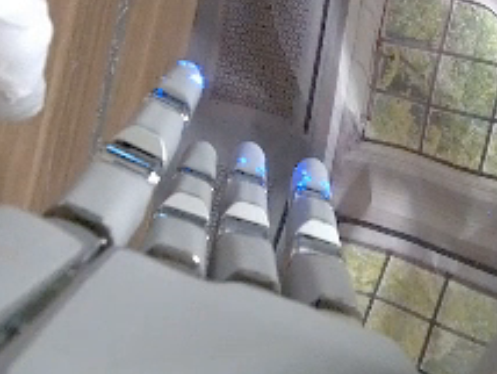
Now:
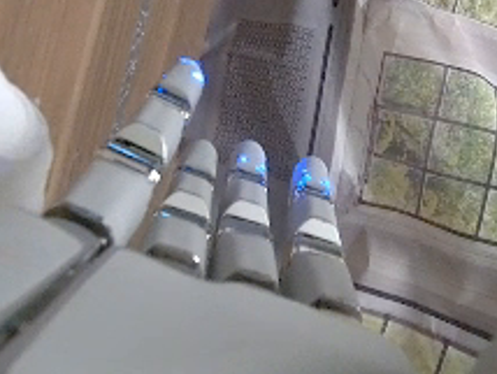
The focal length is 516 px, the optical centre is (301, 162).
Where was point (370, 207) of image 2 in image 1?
[373, 145]
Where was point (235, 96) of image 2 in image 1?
[236, 30]
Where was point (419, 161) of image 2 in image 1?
[423, 96]
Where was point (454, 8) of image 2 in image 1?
out of view
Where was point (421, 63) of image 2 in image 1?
out of view
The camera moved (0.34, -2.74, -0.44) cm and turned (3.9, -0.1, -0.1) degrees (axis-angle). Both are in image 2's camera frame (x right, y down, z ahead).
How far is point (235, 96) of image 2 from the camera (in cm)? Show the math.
Same point in image 1: (236, 30)
Lens distortion: small, but non-square pixels can throw off triangulation
Estimated depth ≈ 61.2 cm
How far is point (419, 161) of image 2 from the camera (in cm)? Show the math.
Same point in image 1: (423, 96)
Lens distortion: small, but non-square pixels can throw off triangulation
Estimated depth ≈ 58.3 cm
